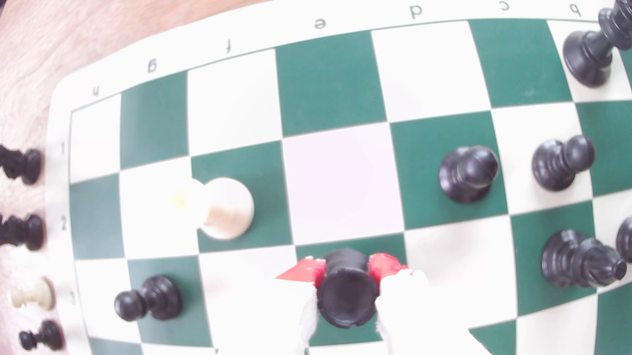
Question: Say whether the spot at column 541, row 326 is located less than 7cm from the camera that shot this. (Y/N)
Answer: N

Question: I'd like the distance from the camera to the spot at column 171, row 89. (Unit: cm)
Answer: Roughly 15.2cm

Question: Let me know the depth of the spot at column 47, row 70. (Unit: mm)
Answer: Roughly 172mm

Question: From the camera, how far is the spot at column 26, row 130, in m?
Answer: Roughly 0.170m

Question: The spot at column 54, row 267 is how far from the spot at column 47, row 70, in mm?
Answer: Roughly 116mm

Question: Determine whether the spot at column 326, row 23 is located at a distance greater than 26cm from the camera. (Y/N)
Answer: N

